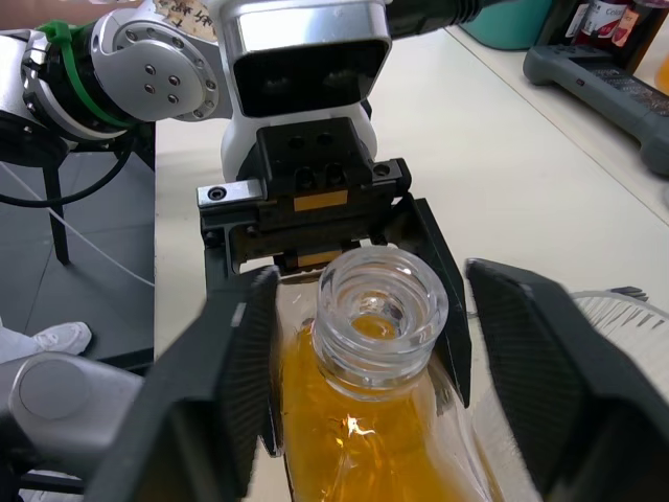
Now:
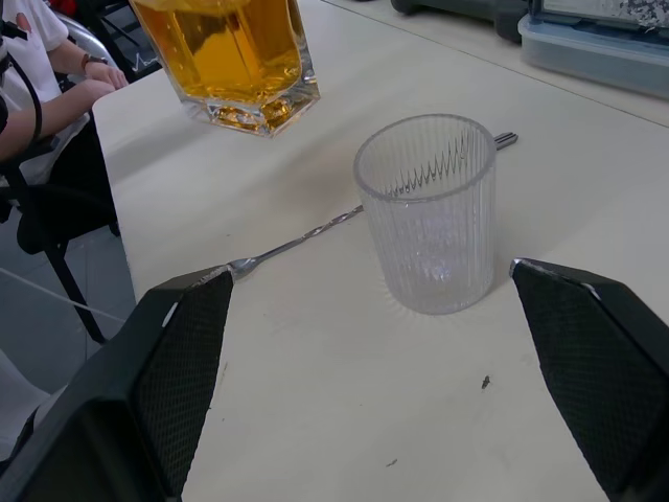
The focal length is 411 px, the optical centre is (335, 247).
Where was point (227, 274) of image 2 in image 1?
on the gripper
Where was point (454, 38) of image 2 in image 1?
[584, 136]
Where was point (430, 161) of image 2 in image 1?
hidden
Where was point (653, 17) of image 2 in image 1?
out of view
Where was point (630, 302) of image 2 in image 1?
on the gripper
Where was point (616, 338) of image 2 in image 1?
on the gripper
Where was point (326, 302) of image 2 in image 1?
hidden
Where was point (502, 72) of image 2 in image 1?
[635, 204]
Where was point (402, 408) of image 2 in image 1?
out of view
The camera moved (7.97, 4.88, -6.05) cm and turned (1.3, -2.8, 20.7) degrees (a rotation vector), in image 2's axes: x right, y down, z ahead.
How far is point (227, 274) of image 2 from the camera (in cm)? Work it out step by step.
Match in image 1: it moves with the camera, so can't triangulate
Depth by eye ~ 10.0 cm
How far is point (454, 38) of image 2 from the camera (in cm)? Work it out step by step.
Match in image 1: (584, 136)
Lens distortion: small
Corrected for the turn = (584, 136) rotated by (-1.3, 2.8, -20.7) degrees = (554, 57)
Shift in x = 554 - 454 = 100 px
Pixels from centre = 554 - 335 = 219 px
Depth = (focal length * move right - pixels from centre * move ahead) / shift = (411 * 7.97 - 219 * (-6.05)) / 100 = (3275.67 - (-1324.95)) / 100 = 4600.62 / 100 = 46.0 cm
